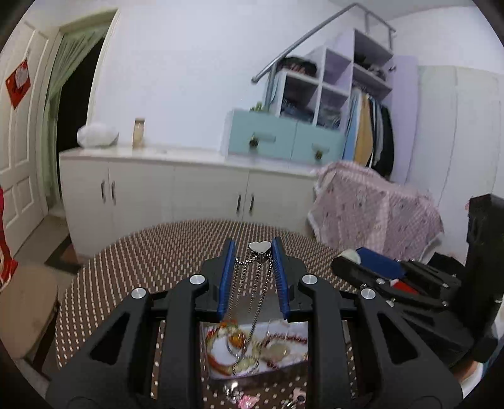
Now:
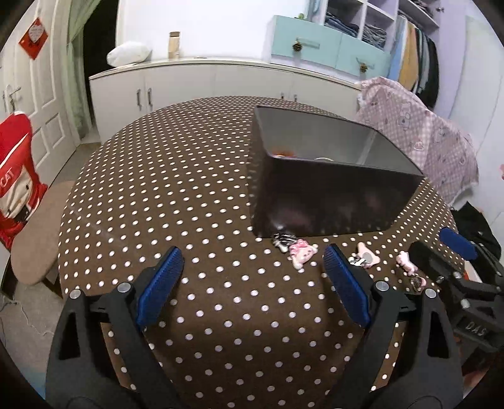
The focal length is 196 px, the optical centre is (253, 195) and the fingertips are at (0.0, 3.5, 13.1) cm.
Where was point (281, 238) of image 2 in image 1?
[231, 395]
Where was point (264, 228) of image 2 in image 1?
[219, 387]
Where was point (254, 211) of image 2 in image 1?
[208, 376]
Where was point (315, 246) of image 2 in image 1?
[258, 395]
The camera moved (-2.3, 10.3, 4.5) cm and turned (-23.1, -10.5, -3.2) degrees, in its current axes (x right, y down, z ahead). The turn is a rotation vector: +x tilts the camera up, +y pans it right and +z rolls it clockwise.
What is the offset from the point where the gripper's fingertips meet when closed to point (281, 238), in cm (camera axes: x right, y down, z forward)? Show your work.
Match in image 1: (231, 395)
Lens distortion: too large to triangulate
Estimated depth ≈ 13.5 cm
Right of the camera = (x - centre x) × depth / focal length = (281 - 253) × 13.5 / 196 = 1.9 cm
Down from the camera = (y - centre y) × depth / focal length = (238 - 195) × 13.5 / 196 = 3.0 cm
From the fingertips = (right, down, depth) - fingertips = (1.9, 3.0, 13.5) - (0.0, 3.5, 13.1) = (1.9, -0.5, 0.4) cm
Between the fingers? maybe
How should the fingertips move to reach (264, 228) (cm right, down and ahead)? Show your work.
Match in image 1: (219, 387)
Lens distortion: too large to triangulate
Estimated depth ≈ 13.3 cm
Right of the camera = (x - centre x) × depth / focal length = (264 - 253) × 13.3 / 196 = 0.7 cm
Down from the camera = (y - centre y) × depth / focal length = (228 - 195) × 13.3 / 196 = 2.2 cm
From the fingertips = (right, down, depth) - fingertips = (0.7, 2.2, 13.3) - (0.0, 3.5, 13.1) = (0.7, -1.3, 0.2) cm
Between the fingers? maybe
